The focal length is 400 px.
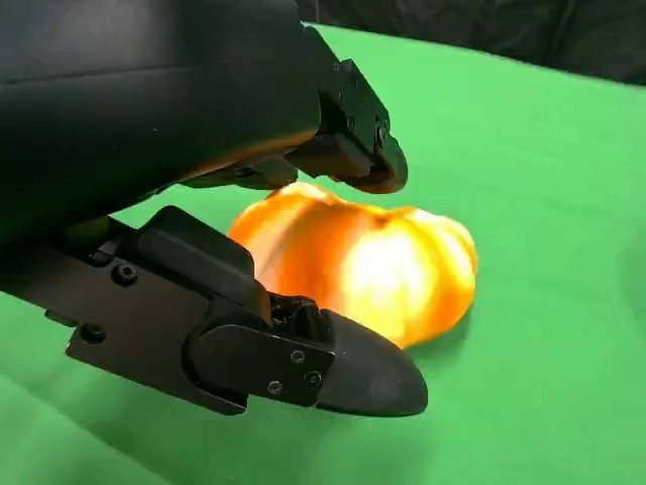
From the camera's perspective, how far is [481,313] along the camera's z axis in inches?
7.08

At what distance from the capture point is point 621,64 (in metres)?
0.75

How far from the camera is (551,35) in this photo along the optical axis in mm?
790

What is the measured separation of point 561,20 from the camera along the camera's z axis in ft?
2.50

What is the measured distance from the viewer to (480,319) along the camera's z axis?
177mm

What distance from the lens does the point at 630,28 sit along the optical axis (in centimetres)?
71.7

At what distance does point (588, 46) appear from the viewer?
76.3 centimetres

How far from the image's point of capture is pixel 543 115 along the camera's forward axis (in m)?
0.35
